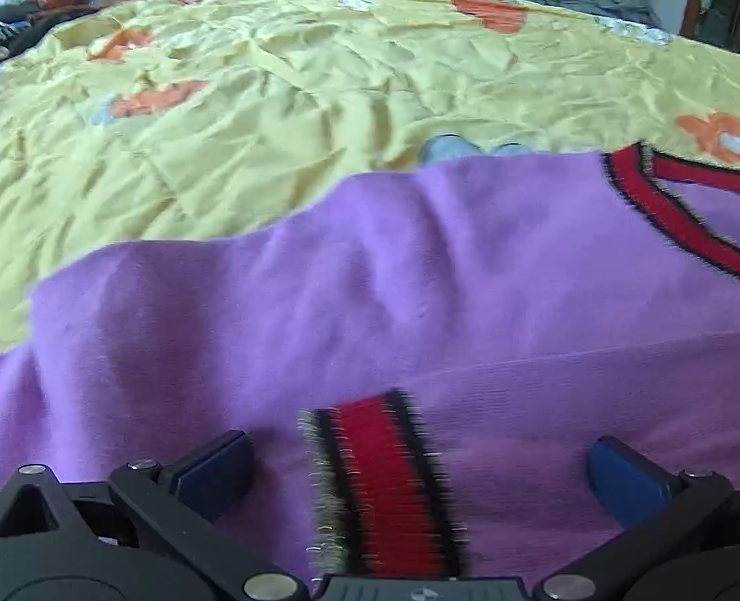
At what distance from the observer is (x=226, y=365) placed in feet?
0.532

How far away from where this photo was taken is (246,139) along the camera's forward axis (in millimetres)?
279

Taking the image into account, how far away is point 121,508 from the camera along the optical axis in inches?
3.25

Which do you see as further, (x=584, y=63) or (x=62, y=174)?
(x=584, y=63)

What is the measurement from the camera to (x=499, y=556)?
0.382ft

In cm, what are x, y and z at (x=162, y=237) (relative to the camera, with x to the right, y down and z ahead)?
(-9.6, -3.0, 22.2)

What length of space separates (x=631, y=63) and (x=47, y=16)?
785 millimetres

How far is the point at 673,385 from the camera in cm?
14.4

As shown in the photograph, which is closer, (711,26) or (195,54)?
(195,54)

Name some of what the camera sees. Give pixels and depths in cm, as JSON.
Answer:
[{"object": "purple sweater", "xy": [463, 300], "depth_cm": 18.2}, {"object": "yellow flowered quilt", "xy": [291, 89], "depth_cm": 32.7}]

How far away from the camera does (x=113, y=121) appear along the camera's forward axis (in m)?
0.314

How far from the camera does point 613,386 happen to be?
145 mm

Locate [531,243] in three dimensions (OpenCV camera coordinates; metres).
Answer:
(0.067, -0.024, 0.206)

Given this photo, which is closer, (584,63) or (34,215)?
(34,215)

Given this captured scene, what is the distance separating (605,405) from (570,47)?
0.418m

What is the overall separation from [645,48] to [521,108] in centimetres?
28.8

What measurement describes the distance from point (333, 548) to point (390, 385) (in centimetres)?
5.4

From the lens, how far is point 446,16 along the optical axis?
47.5cm
